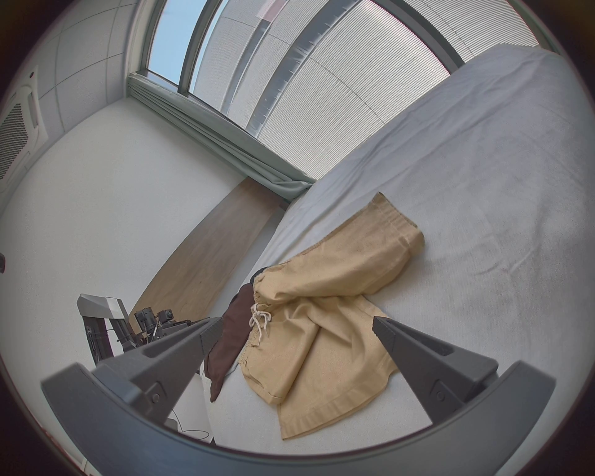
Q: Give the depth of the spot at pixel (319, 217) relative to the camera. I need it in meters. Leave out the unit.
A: 0.590
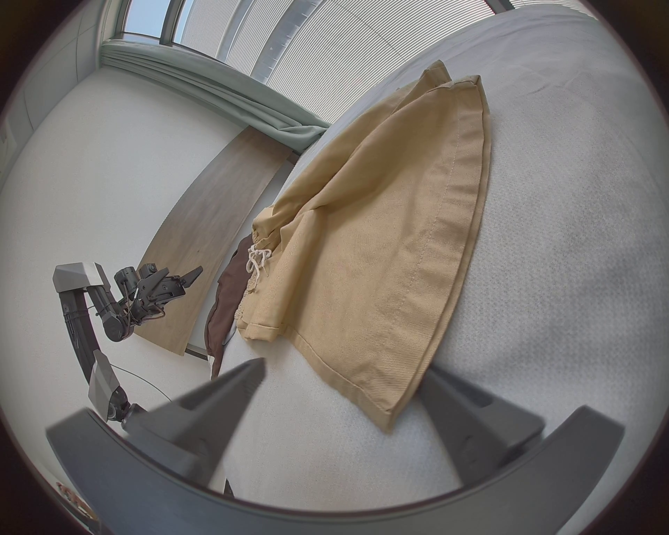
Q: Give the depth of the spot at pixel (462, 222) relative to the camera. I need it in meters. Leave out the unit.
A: 0.081
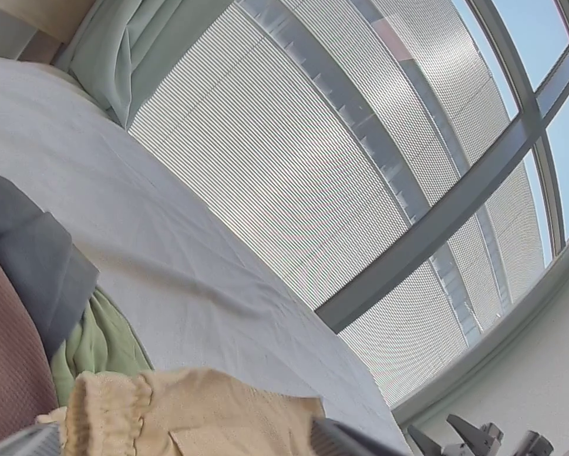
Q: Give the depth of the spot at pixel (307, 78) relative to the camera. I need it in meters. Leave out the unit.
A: 1.147
